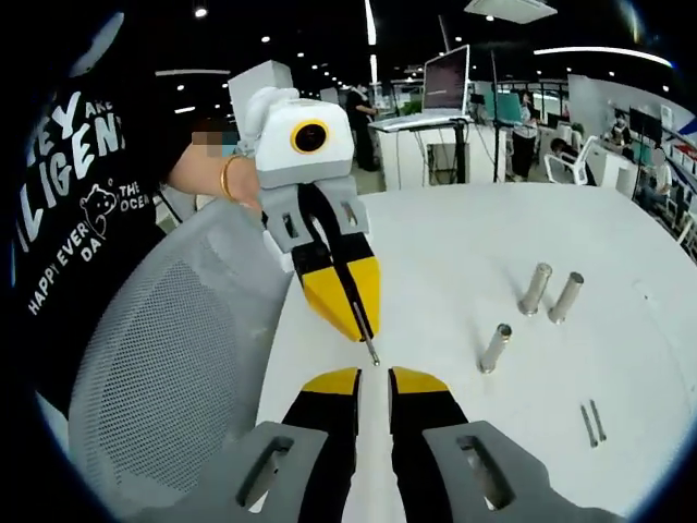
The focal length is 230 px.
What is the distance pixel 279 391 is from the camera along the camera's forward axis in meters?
0.202

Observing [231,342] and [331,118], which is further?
[231,342]

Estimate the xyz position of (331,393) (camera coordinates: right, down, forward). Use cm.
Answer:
(-1.2, 5.0, 8.0)

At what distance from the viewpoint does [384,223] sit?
436mm

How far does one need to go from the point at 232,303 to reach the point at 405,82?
536.7 cm

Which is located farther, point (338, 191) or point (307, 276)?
point (338, 191)

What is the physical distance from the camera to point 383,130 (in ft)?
1.819

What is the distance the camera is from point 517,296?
24.3 centimetres

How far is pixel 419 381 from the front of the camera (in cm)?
9.0

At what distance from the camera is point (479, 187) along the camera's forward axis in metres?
0.517

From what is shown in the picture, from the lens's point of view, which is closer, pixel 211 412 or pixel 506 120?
pixel 211 412

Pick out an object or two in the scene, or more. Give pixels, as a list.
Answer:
- cotter pin [370, 345]

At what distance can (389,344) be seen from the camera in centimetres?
23.2

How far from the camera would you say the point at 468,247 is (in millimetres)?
337

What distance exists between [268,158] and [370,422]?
0.742 feet

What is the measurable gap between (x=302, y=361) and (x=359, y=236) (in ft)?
0.518

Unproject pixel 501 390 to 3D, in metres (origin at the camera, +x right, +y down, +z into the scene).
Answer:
(0.129, 0.116, 0.163)
